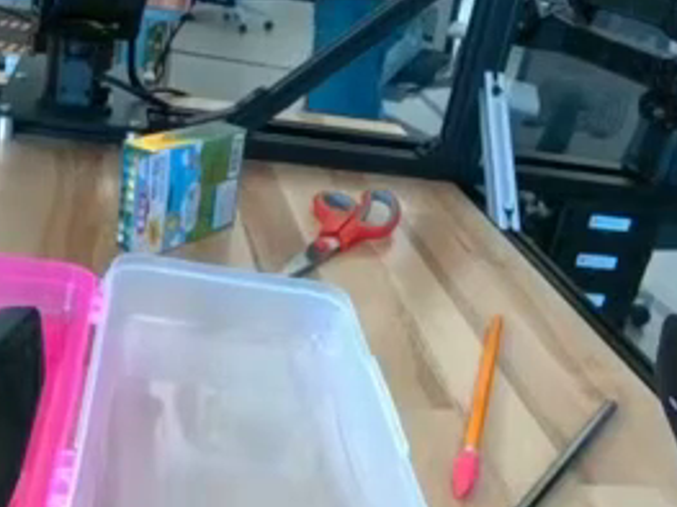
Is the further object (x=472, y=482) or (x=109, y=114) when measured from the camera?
(x=109, y=114)

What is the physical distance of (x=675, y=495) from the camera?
420 mm

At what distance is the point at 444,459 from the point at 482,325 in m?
0.152

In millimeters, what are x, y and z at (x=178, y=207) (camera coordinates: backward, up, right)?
(-543, 31, -106)

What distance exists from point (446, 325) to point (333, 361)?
106 mm

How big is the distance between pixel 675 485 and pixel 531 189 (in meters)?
0.426

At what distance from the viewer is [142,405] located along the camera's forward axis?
1.287 ft

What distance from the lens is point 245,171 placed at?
2.324ft

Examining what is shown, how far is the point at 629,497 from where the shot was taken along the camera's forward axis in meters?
0.410

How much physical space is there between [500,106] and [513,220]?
113 millimetres

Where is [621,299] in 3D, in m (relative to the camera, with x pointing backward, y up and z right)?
(-0.898, -0.047, 0.296)

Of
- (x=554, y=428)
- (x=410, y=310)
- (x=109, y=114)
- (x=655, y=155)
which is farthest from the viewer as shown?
(x=655, y=155)

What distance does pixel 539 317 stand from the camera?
22.42 inches

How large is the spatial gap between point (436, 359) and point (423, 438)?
78 millimetres

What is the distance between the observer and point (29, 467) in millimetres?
335

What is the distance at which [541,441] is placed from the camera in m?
0.439

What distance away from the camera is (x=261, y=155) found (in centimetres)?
74.0

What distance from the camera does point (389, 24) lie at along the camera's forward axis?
0.714 metres

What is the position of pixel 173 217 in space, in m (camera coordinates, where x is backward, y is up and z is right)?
(-0.541, 0.024, -0.109)

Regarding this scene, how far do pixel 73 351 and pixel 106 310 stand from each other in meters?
0.030

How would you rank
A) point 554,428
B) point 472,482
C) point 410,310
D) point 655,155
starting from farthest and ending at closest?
1. point 655,155
2. point 410,310
3. point 554,428
4. point 472,482
